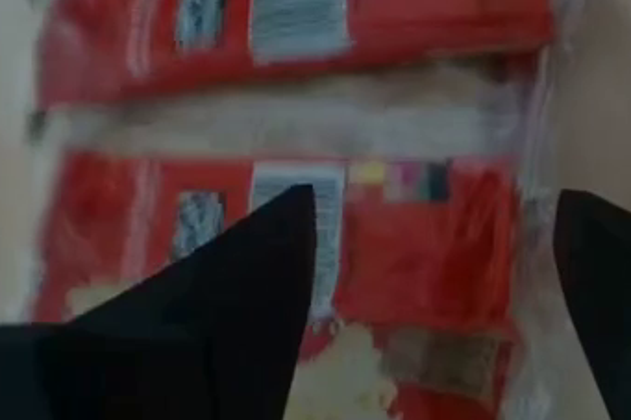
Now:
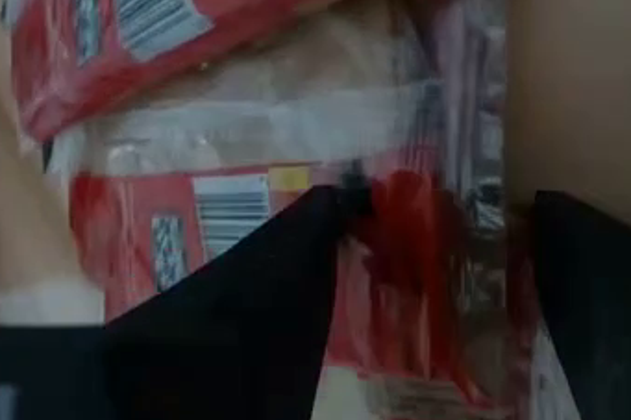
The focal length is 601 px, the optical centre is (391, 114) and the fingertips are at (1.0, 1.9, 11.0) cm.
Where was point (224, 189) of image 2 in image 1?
[291, 174]
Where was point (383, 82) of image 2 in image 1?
[485, 110]
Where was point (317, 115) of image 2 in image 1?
[416, 125]
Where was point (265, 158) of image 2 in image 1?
[351, 152]
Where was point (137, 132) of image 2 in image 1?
[191, 119]
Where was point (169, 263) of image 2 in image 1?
[194, 237]
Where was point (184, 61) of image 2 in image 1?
[299, 71]
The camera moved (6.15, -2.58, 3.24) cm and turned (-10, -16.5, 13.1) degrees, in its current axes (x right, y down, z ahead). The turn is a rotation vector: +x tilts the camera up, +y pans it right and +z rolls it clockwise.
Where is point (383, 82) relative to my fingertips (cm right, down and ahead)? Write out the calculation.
Same point in image 1: (485, 110)
Lens distortion: small
With the camera's turn undone = (485, 110) rotated by (10, 16.5, -13.1) degrees = (662, -47)
Parallax in x = 662 - 383 = 279 px
Pixels from centre = 662 - 391 = 271 px
Depth = (focal length · move right - pixels from centre · move ahead) / parallax = (601 · 6.15 - 271 · 3.24) / 279 = (3696.15 - 878.04) / 279 = 2818.11 / 279 = 10.1 cm
Right of the camera = (x - centre x) · depth / focal length = (383 - 391) · 10.1 / 601 = -0.1 cm
Down from the camera = (y - centre y) · depth / focal length = (82 - 114) · 10.1 / 601 = -0.5 cm
From the fingertips = (right, down, depth) - fingertips = (-0.1, -0.5, 10.1) - (1.0, 1.9, 11.0) = (-1.1, -2.4, -0.9) cm
Between the fingers? no
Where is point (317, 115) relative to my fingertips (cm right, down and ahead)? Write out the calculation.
Same point in image 1: (416, 125)
Lens distortion: small
With the camera's turn undone = (416, 125) rotated by (10, 16.5, -13.1) degrees = (586, -10)
Parallax in x = 586 - 317 = 269 px
Pixels from centre = 586 - 391 = 195 px
Depth = (focal length · move right - pixels from centre · move ahead) / parallax = (601 · 6.15 - 195 · 3.24) / 269 = (3696.15 - 631.8) / 269 = 3064.35 / 269 = 11.4 cm
Right of the camera = (x - centre x) · depth / focal length = (317 - 391) · 11.4 / 601 = -1.4 cm
Down from the camera = (y - centre y) · depth / focal length = (115 - 114) · 11.4 / 601 = 0.0 cm
From the fingertips = (right, down, depth) - fingertips = (-1.4, 0.0, 11.4) - (1.0, 1.9, 11.0) = (-2.4, -1.9, 0.4) cm
Between the fingers? maybe
